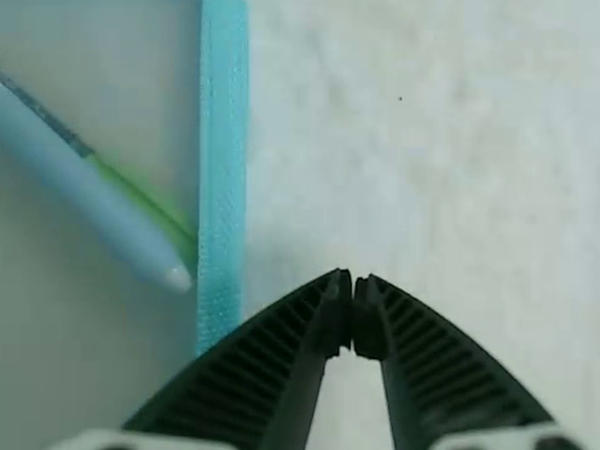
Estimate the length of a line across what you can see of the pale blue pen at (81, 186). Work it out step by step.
Actual size ≈ 1.1 cm
Edges: (68, 201), (96, 171)
Apparent size = √((96 − 68)² + (201 − 171)²) = 41 px
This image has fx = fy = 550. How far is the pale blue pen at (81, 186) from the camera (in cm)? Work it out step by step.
Distance from the camera = focal length × actual size ÷ apparent size = 550 × 1.1 ÷ 41 = 14.8 cm
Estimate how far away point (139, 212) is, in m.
0.161
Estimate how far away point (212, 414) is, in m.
0.086
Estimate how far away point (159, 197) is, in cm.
16.8
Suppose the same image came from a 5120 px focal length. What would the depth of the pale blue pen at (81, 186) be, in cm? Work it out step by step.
Distance from the camera = focal length × actual size ÷ apparent size = 5120 × 1.1 ÷ 41 = 137.4 cm
